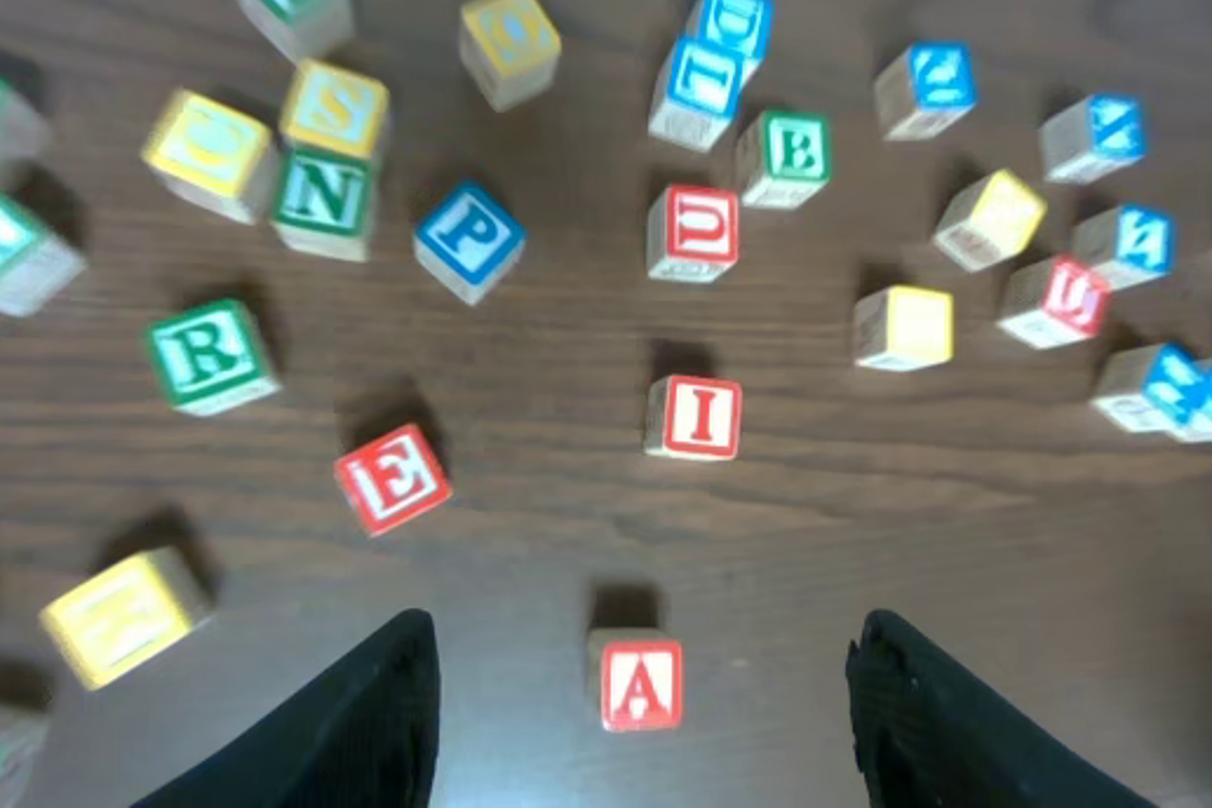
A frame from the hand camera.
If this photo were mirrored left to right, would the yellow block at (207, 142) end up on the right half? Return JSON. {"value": "yes"}
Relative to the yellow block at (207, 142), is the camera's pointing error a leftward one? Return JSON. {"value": "no"}
